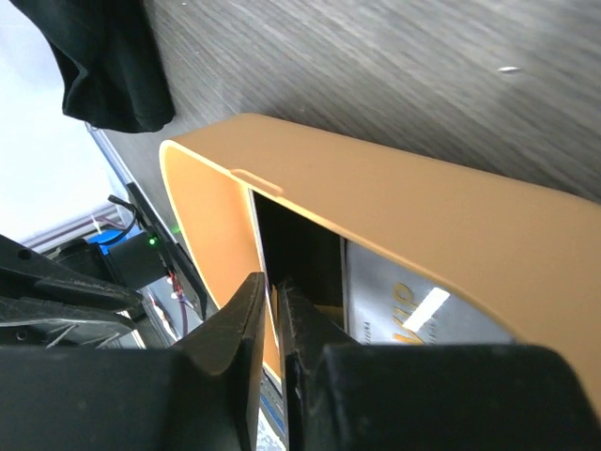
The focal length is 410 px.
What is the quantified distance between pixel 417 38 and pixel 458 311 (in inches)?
2.76

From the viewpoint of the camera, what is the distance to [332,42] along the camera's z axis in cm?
12.1

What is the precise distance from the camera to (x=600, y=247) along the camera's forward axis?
0.233 ft

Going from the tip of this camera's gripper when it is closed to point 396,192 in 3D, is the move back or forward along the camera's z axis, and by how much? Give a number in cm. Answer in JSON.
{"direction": "back", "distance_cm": 5.6}

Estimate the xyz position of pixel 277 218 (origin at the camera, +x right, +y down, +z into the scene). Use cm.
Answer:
(-0.8, -0.2, 13.9)

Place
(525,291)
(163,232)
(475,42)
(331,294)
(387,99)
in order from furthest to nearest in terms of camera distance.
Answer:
(163,232)
(331,294)
(387,99)
(475,42)
(525,291)

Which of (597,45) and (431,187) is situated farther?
(431,187)

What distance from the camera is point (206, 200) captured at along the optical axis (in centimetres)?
19.4

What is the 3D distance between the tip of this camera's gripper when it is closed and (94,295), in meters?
0.142

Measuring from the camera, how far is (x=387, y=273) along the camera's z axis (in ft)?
0.418

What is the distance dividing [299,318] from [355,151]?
0.050 m

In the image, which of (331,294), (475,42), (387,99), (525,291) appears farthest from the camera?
(331,294)

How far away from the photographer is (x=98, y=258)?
1.461ft

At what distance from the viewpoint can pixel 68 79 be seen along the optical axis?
26.1 centimetres

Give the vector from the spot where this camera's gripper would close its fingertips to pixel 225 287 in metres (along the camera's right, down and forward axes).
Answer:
(-0.028, 0.013, 0.062)

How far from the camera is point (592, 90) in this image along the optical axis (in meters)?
0.075

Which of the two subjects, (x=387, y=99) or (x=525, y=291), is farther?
(x=387, y=99)

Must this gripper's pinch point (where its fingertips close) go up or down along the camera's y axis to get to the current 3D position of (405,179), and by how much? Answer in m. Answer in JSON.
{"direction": "up", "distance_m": 0.031}

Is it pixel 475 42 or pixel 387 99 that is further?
pixel 387 99

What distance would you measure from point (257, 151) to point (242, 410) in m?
0.077

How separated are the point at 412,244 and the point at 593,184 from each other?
3.9 centimetres

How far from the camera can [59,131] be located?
633 millimetres

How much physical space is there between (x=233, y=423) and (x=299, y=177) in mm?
62

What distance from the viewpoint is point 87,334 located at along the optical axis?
0.786 feet

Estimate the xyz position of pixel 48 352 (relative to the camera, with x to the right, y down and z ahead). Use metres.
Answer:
(-0.021, 0.011, 0.033)

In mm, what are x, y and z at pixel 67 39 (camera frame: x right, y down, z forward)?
(-119, -95, 200)

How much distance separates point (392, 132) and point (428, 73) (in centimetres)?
2.1
